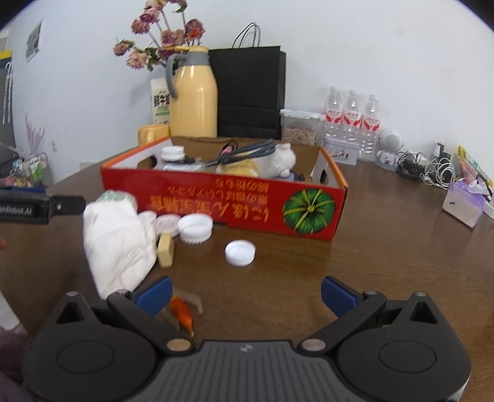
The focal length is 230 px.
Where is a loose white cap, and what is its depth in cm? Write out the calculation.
Position in the image: (240, 253)
Opposite edges: (224, 253), (255, 253)
Size in the image = 255 - 224 = 31 px
Real size ~ 3.1 cm
Depth = focal length * real size / size in the image = 230 * 3.1 / 31 = 23.0 cm
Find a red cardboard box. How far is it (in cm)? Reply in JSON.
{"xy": [247, 206], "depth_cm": 26.3}
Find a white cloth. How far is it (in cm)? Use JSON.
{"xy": [117, 244], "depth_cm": 20.4}
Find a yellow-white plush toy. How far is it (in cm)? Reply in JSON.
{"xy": [272, 162], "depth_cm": 32.5}
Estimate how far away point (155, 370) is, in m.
0.044
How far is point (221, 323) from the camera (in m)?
0.169
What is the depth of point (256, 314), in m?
0.178
